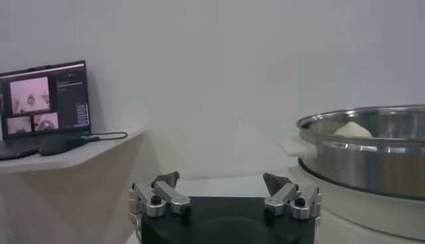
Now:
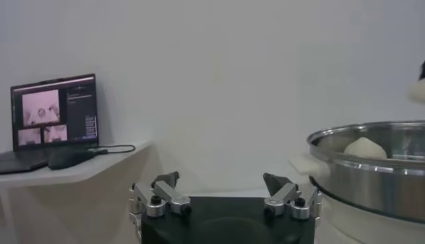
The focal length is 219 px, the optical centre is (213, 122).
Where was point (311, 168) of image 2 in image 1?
[299, 150]
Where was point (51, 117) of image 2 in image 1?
[41, 105]
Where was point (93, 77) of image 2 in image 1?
[84, 64]
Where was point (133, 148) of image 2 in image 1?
[125, 135]
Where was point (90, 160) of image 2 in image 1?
[82, 147]
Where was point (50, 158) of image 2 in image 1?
[40, 145]
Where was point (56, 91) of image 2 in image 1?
[46, 78]
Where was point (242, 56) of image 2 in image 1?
[235, 42]
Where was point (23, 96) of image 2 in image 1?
[11, 84]
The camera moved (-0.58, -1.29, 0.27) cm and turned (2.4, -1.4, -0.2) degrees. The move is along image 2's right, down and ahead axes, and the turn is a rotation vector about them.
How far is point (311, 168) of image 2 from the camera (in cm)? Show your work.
In image 1: (299, 150)
Lens distortion: small
Corrected for the turn = (299, 150) rotated by (-2.4, 1.4, 0.2) degrees = (306, 160)
Disparity in y = 160 - 168 = -8 px, too small to triangulate
Depth by eye: about 34.0 cm
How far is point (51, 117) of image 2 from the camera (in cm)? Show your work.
In image 1: (41, 105)
Lens distortion: small
Corrected for the turn = (41, 105) rotated by (-2.4, 1.4, 0.2) degrees = (50, 114)
Disparity in y = 114 - 117 = -3 px, too small to triangulate
Depth by eye: about 80.5 cm
